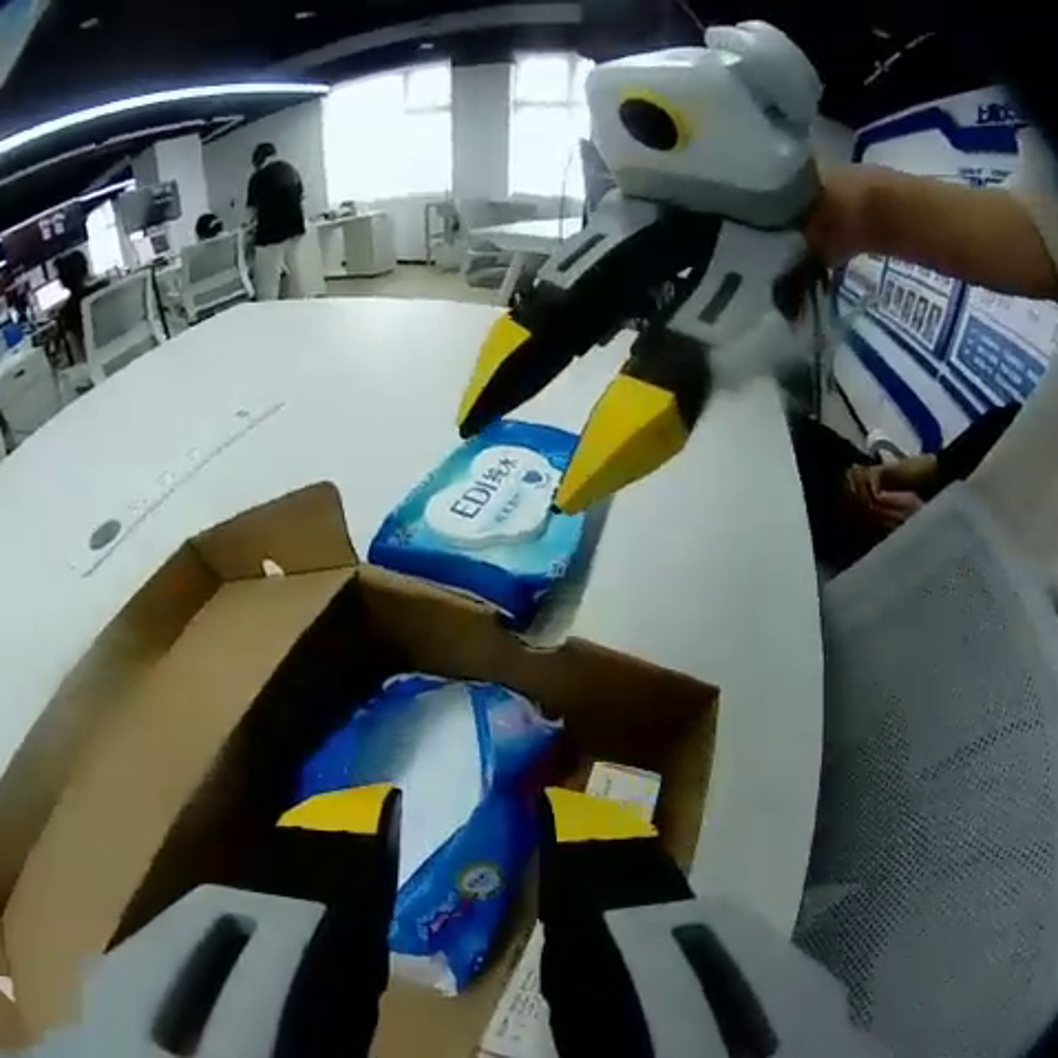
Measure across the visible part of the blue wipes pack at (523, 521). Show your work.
Physical span ≈ 10.9 cm
Edge pixels: (427, 478), (576, 545)
Span in pixels = √((576 − 427)² + (545 − 478)²) = 163 px
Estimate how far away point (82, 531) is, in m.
0.35
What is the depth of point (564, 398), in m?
0.48
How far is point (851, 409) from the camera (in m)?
2.09
